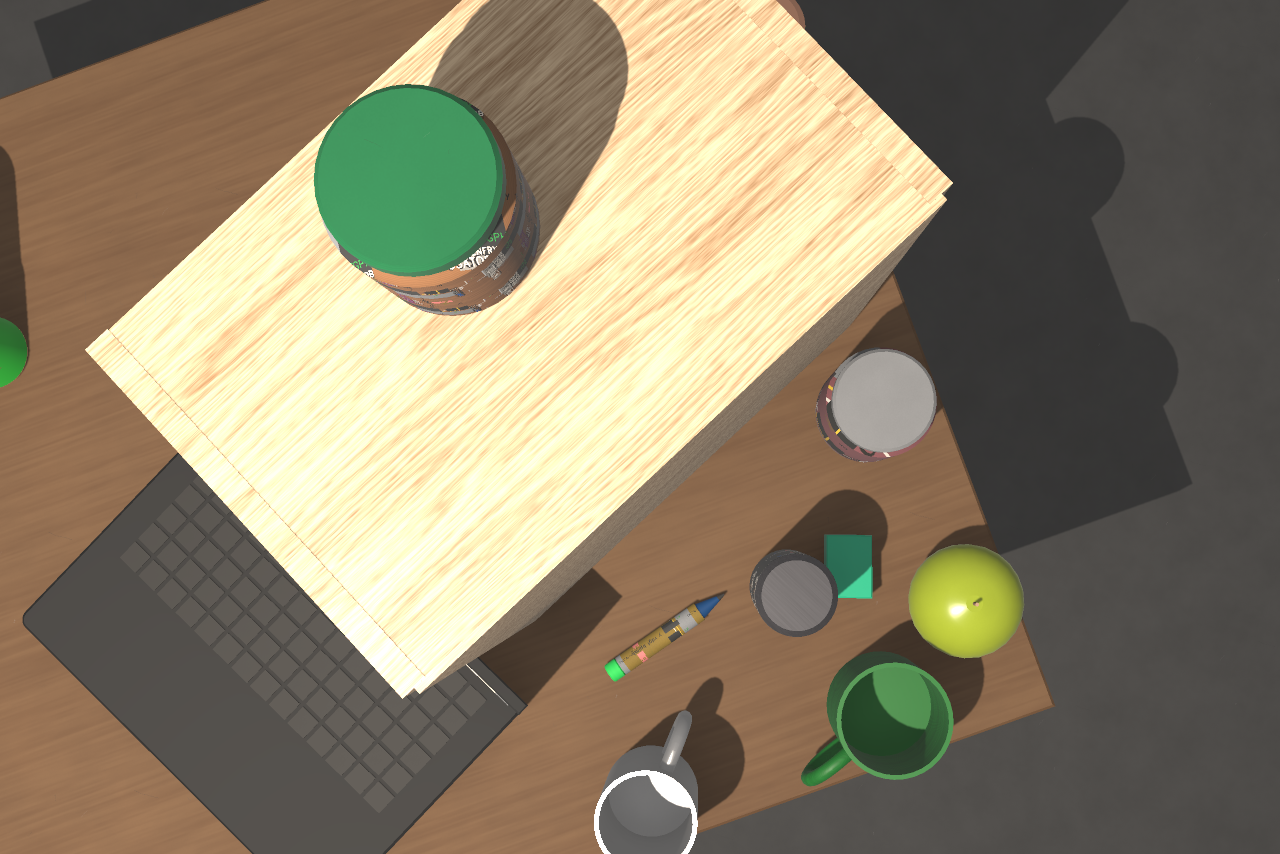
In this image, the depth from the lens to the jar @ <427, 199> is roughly 0.592m.
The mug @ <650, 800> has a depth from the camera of 1.159m.
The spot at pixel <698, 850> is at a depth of 1.888m.
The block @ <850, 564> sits 1.138m from the camera.
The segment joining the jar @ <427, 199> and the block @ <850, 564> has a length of 0.618m.
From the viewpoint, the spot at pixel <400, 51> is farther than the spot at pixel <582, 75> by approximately 0.492m.
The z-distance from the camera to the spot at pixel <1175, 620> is 1.881m.
